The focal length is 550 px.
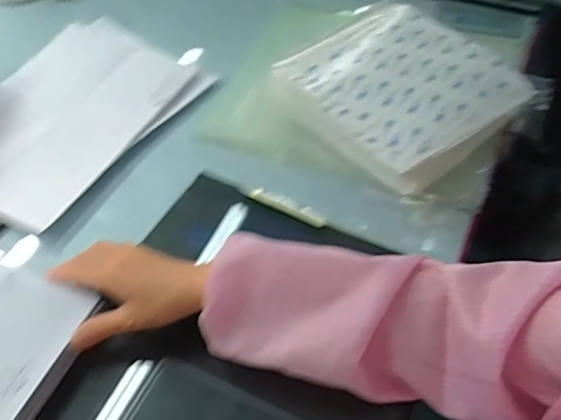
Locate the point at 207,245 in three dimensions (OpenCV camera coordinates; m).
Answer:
(-0.083, 0.040, 0.618)

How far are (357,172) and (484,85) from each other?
7.19 inches

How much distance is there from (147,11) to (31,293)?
73.1cm

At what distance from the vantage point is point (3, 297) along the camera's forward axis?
0.48 meters

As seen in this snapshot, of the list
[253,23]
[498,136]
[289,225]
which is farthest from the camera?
[253,23]

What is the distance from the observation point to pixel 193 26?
1065 mm

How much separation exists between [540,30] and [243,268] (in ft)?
2.16

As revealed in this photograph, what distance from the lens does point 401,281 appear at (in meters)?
0.44

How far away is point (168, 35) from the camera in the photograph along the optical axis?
3.642 feet

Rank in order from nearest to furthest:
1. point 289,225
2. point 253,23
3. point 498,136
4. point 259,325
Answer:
point 259,325
point 289,225
point 498,136
point 253,23

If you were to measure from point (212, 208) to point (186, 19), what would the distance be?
58.4 centimetres

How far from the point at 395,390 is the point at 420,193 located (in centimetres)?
21.4

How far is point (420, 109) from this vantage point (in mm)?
584

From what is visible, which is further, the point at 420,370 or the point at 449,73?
the point at 449,73

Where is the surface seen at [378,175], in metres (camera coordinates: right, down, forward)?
(0.099, -0.035, 0.566)

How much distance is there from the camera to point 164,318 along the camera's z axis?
1.509 ft

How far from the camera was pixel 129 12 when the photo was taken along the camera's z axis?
106.3 centimetres

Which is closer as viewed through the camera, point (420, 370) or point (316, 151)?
point (420, 370)

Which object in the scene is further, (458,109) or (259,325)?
(458,109)

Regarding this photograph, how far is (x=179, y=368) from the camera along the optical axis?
46.6 cm

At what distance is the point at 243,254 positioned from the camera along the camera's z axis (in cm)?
44.0

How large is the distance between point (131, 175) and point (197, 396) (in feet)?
0.94

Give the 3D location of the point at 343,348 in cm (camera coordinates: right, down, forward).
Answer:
(4.9, 10.8, 42.9)
